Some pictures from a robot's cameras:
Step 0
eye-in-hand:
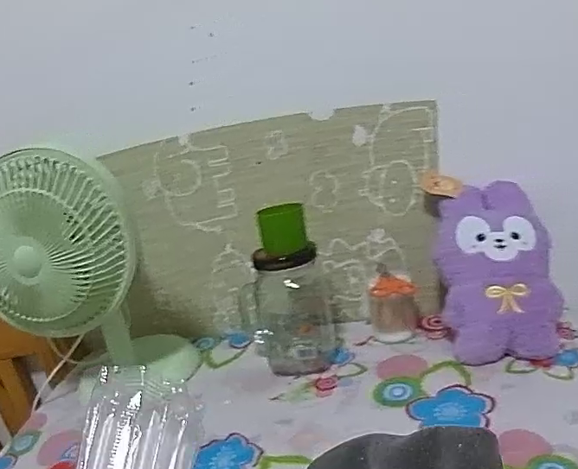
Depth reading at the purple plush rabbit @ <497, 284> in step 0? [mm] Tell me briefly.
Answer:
About 535 mm from the camera.
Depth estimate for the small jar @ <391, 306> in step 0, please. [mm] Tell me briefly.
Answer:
Around 610 mm.
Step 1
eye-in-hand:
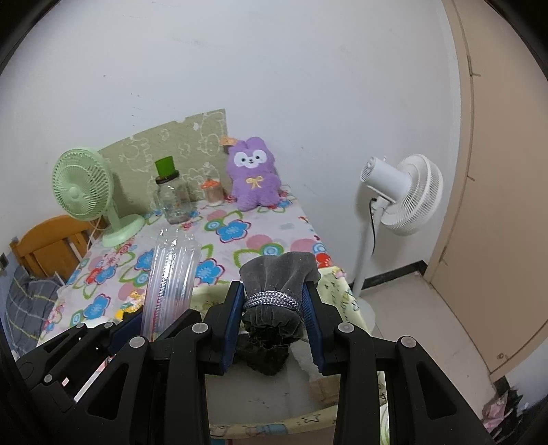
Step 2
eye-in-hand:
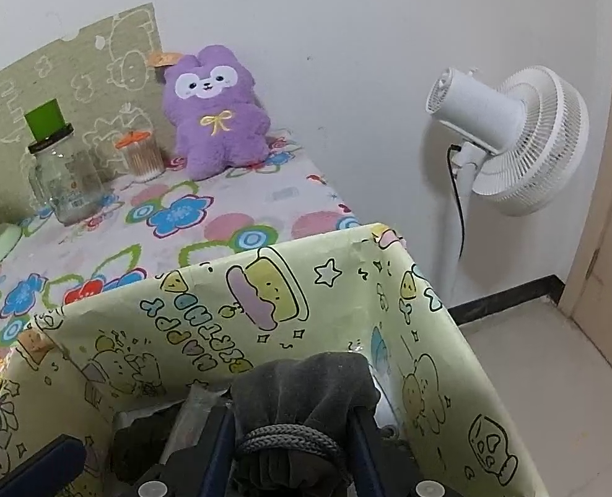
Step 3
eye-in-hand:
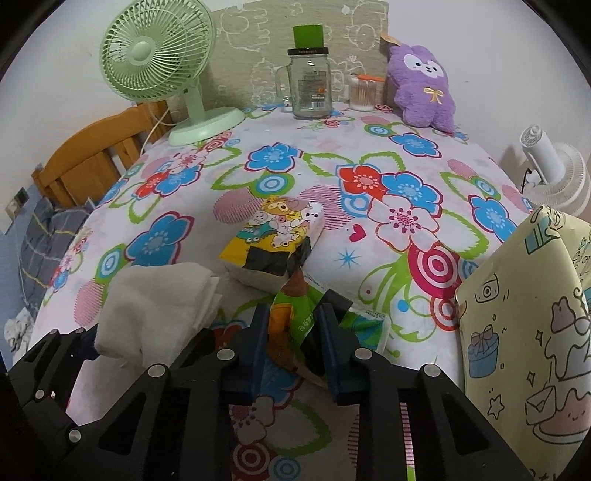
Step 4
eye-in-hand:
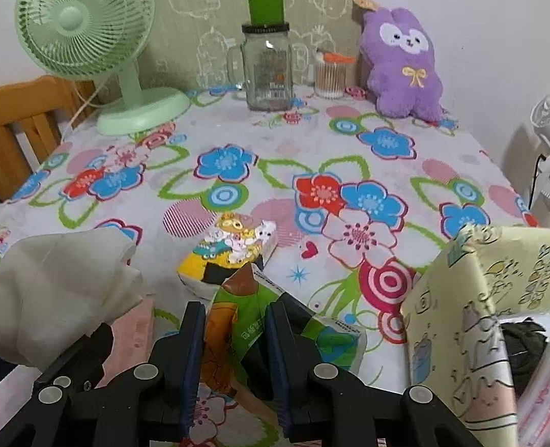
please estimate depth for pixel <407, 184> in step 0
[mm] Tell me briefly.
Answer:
Approximately 659 mm.
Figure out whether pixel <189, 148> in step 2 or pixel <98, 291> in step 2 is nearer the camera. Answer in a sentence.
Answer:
That would be pixel <98, 291> in step 2.
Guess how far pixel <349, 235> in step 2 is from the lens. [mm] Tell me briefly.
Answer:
Around 180 mm.
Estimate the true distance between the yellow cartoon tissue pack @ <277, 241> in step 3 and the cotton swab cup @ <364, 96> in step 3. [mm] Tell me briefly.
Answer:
Looks like 405 mm.
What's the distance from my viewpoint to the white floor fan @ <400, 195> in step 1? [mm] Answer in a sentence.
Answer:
The white floor fan @ <400, 195> in step 1 sits about 568 mm away.
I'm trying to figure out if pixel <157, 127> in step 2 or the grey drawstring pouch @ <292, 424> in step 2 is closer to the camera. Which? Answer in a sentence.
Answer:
The grey drawstring pouch @ <292, 424> in step 2 sits closer.
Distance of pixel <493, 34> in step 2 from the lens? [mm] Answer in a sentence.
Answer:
It's about 635 mm away.
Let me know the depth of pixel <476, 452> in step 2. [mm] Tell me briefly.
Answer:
About 100 mm.
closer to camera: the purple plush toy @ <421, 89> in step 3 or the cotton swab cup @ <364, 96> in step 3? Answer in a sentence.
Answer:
The purple plush toy is closer to the camera.
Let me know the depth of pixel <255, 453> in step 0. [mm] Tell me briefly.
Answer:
Estimated at 460 mm.
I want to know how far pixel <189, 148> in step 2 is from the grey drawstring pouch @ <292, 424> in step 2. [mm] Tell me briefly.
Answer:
About 474 mm, straight-line.
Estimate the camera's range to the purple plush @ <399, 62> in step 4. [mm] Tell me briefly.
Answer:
427 mm or so.
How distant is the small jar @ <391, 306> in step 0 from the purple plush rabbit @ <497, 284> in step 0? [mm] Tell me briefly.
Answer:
About 131 mm apart.
